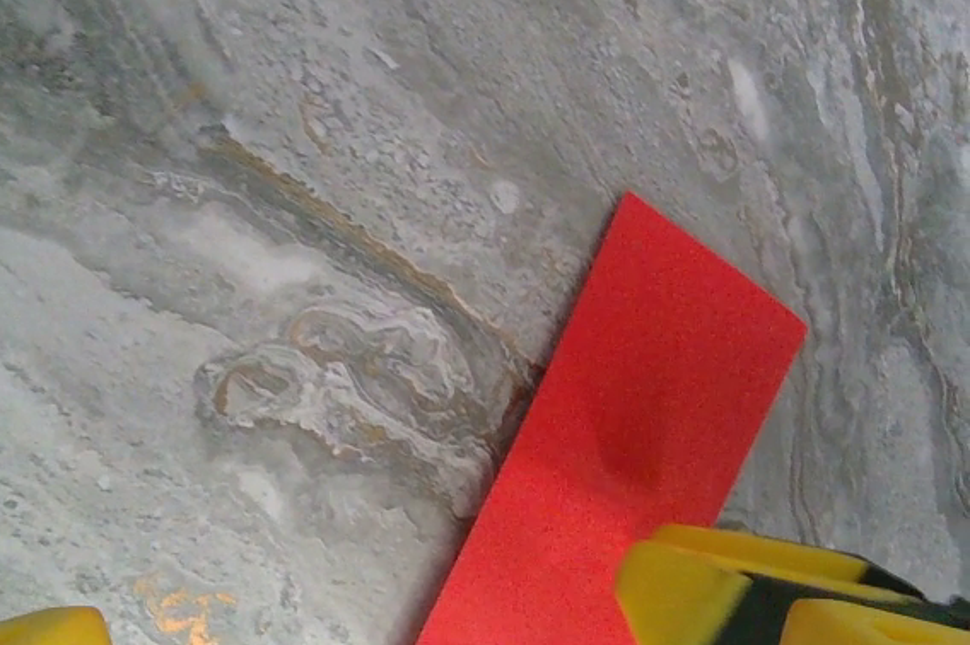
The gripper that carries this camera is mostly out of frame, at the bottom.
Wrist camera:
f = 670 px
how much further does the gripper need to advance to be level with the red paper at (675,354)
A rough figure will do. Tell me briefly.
Approximately 0.16 metres.

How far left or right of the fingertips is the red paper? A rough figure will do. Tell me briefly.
Roughly 0.08 metres to the right.

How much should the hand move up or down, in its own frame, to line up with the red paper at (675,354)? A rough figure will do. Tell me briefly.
The gripper should go 0.02 metres down.

